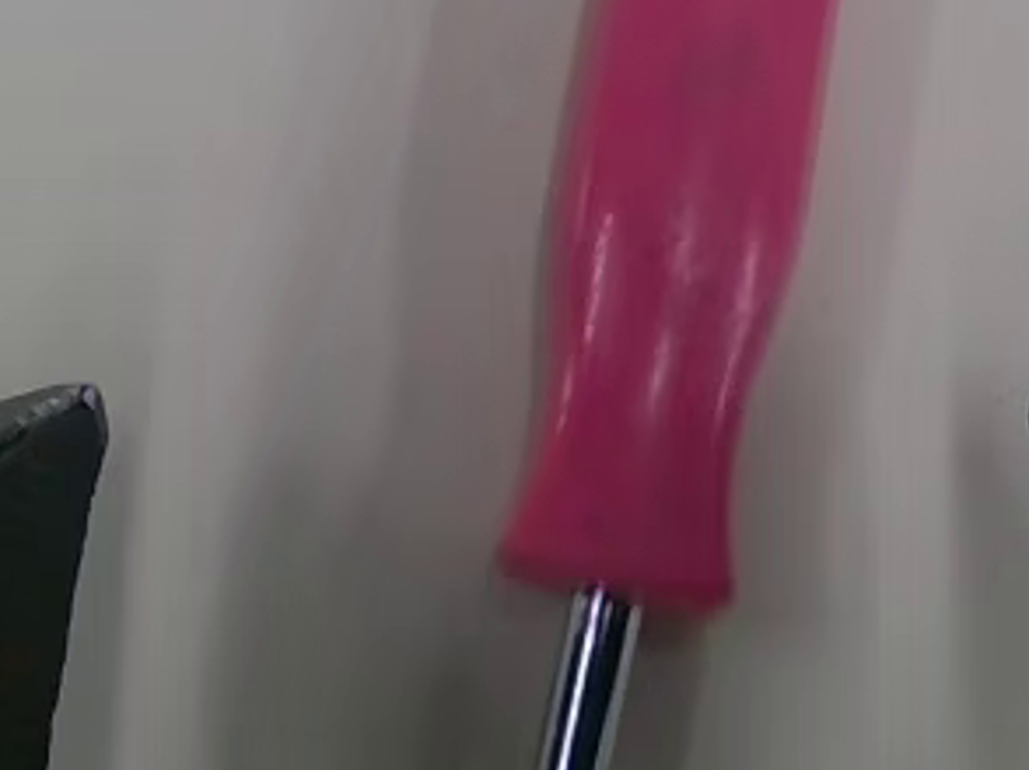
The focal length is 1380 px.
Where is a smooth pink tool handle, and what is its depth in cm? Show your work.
Position in the image: (684, 183)
Endpoints: (575, 97), (813, 140)
Span in pixels = √((813 - 575)² + (140 - 97)²) = 242 px
Physical span ≈ 1.9 cm
Distance from the camera = focal length · physical span / span in pixels = 1380 · 1.9 / 242 = 10.8 cm
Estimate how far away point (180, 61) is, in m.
0.12
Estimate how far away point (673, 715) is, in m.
0.10
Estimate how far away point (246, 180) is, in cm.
11.8
